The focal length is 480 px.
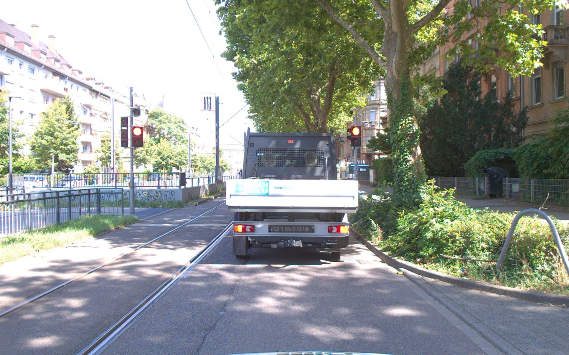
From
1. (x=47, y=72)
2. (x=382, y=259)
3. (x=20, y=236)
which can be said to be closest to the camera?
(x=382, y=259)

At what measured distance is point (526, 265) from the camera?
6.38 metres

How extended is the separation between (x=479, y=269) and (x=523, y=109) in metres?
23.4

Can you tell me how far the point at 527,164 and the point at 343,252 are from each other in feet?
43.4

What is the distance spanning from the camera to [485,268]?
265 inches

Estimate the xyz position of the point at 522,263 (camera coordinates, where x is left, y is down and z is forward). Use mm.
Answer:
(-3133, 1134, 6424)

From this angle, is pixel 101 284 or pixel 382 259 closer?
pixel 101 284

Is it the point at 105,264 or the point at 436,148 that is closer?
the point at 105,264

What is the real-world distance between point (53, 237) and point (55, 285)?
4260 mm

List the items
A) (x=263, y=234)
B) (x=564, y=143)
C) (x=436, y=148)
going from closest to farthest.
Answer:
(x=263, y=234) < (x=564, y=143) < (x=436, y=148)

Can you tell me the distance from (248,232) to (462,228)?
3.39 metres

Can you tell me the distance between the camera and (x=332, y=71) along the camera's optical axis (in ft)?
94.4

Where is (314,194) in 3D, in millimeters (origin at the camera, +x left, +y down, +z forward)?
(-397, 305, 7537)

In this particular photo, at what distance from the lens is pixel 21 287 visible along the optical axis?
6.41 m

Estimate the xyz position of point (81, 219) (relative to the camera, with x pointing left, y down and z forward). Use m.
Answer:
(5.85, 1.21, 13.50)

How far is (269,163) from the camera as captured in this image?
393 inches

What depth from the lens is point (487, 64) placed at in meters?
13.7

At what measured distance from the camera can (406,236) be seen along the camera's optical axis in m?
8.49

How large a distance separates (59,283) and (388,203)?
26.0ft

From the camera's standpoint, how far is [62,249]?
9655mm

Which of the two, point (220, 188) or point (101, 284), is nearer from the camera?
point (101, 284)

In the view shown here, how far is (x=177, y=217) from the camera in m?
16.5

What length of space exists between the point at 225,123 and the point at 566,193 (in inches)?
965
